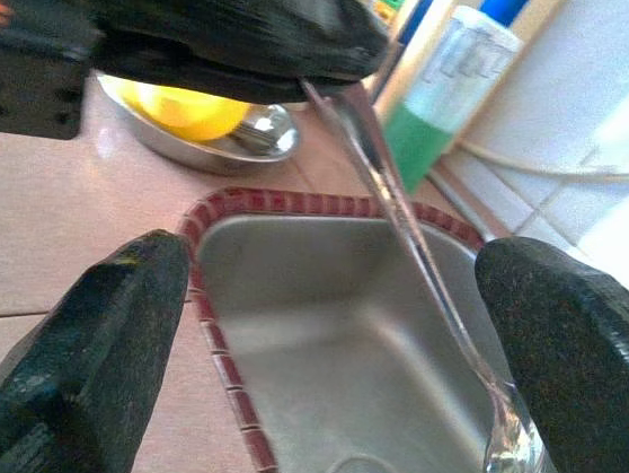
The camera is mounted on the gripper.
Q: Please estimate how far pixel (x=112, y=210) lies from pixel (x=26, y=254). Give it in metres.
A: About 0.057 m.
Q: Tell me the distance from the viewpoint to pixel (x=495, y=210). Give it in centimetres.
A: It's roughly 53.4 cm from the lens.
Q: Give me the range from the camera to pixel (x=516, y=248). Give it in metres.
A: The depth is 0.092 m.
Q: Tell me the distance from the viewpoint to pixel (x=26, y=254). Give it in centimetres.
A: 21.1 cm from the camera.
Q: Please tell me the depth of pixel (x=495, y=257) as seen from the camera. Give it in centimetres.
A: About 9.7 cm.
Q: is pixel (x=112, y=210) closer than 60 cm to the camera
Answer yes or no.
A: yes
